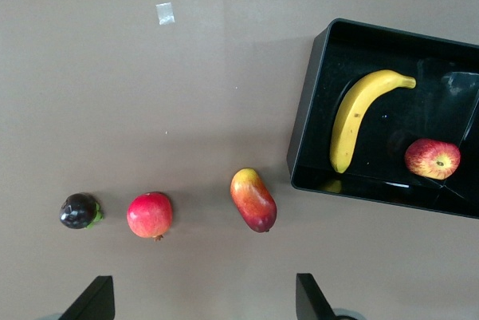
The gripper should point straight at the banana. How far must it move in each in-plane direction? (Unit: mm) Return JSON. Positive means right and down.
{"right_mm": 220, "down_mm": -108}
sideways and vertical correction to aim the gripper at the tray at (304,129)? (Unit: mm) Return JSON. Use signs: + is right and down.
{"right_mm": 120, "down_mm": -87}
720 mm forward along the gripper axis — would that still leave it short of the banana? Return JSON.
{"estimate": false}
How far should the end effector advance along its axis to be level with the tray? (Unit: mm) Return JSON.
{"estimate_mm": 284}
